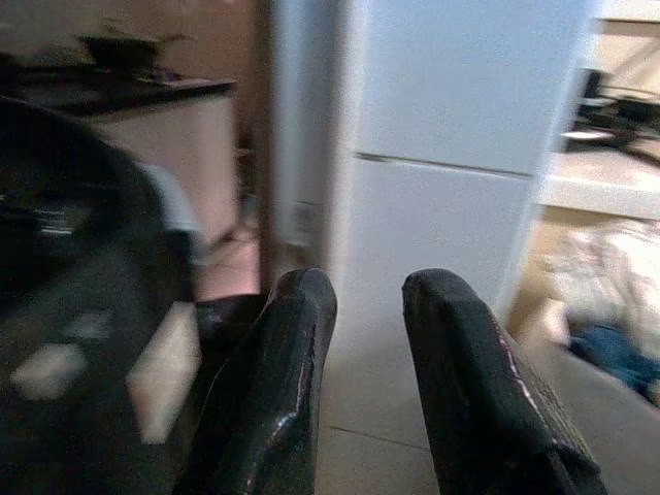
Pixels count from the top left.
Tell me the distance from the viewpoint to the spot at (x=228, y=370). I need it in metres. That's 0.065 metres.
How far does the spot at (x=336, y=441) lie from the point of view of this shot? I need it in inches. 16.5 inches.
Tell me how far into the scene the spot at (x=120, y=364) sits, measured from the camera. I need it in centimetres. The spot at (x=120, y=364) sits about 17.3 centimetres away.
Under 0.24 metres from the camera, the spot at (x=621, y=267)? No
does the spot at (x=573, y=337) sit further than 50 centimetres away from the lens No
